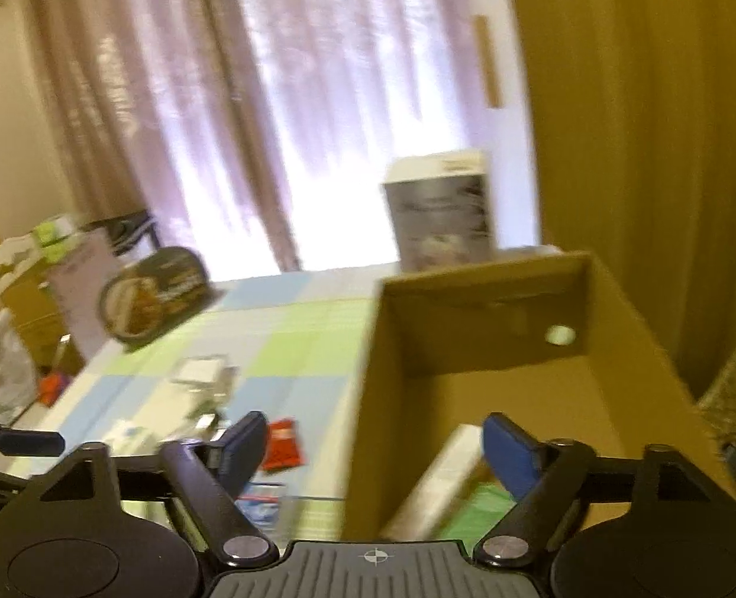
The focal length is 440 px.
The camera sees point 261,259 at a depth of 1.7 m.
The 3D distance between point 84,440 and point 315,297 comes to 0.4 m.
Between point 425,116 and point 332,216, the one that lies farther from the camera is point 332,216.
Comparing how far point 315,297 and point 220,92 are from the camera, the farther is point 220,92.
